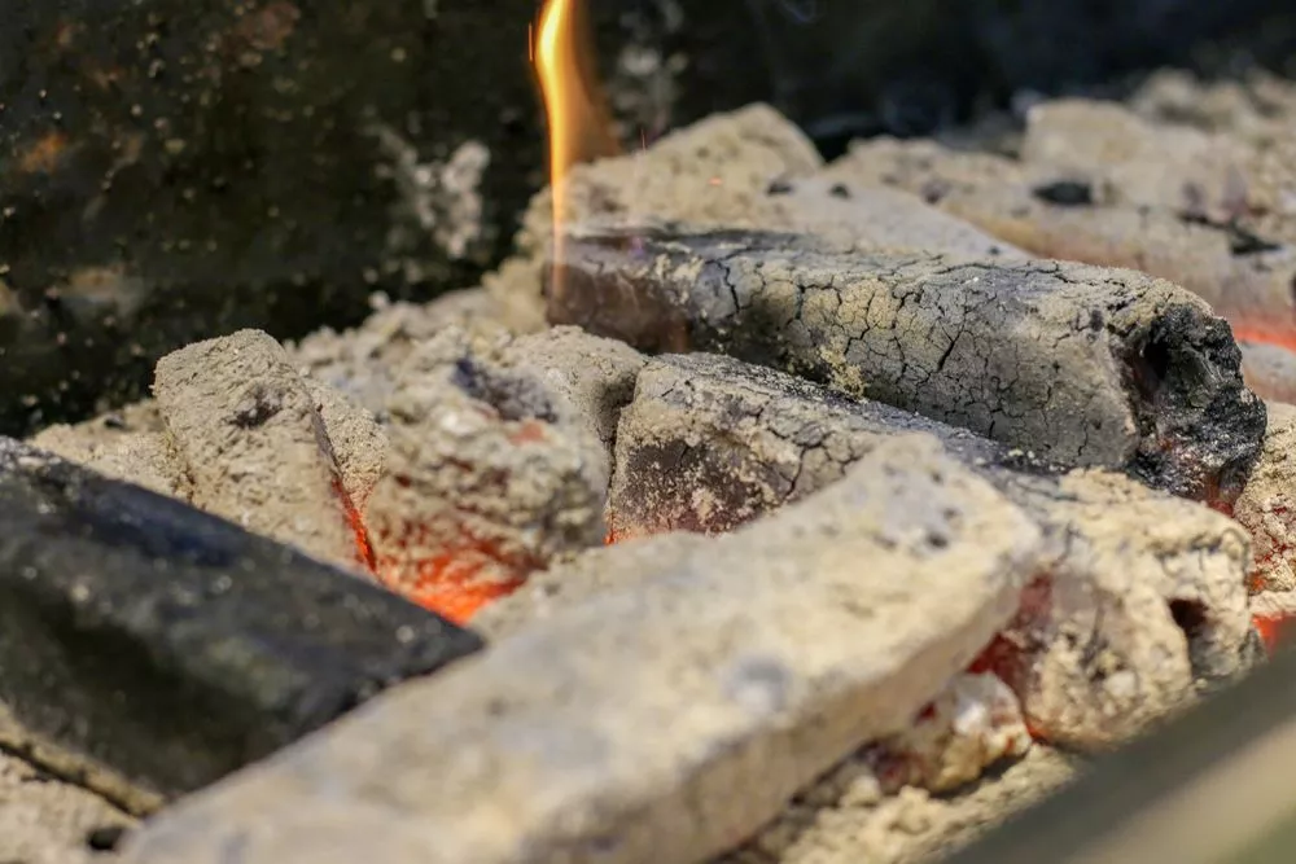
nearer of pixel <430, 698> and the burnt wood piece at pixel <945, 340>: pixel <430, 698>
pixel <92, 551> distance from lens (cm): 29
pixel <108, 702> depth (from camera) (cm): 28
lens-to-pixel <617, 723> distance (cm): 25
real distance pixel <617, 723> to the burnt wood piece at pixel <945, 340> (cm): 12
